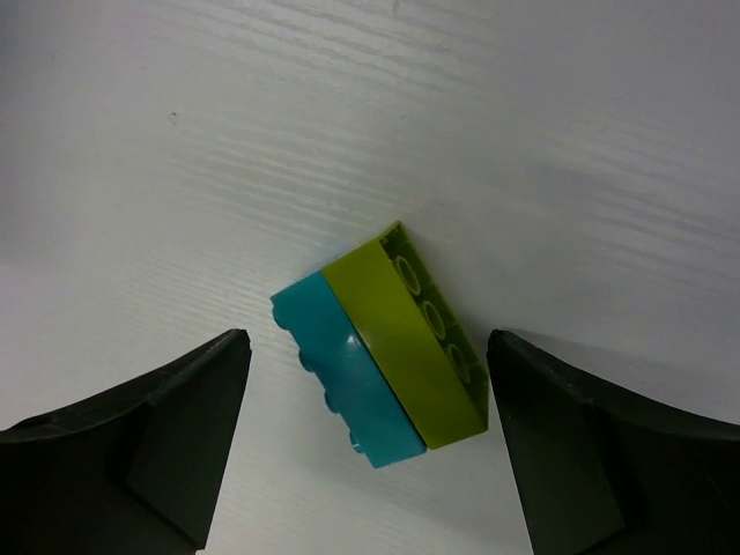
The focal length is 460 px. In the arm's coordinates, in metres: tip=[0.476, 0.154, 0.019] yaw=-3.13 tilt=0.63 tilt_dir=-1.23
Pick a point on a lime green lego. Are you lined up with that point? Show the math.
Lime green lego: at (384, 288)
Spot straight below the gripper: (366, 339)
Error right in the picture ≈ 0.010 m
Error up in the picture ≈ 0.024 m
Picture right, in the arm's axes = (cos(yaw), sin(yaw)) = (cos(-3.13), sin(-3.13)) = (-1.000, -0.012)
Picture up, in the arm's axes = (-sin(yaw), cos(yaw)) = (0.012, -1.000)
Move = error right · picture right + error up · picture up = 0.010 · (-1.000, -0.012) + 0.024 · (0.012, -1.000) = (-0.010, -0.024) m
Goal = tip + move = (0.476, 0.154) + (-0.010, -0.024) = (0.466, 0.130) m
Length of the move = √((-0.010)² + (-0.024)²) = 0.026 m
Lined up (within 0.02 m)? 0.026 ≥ 0.02, so no
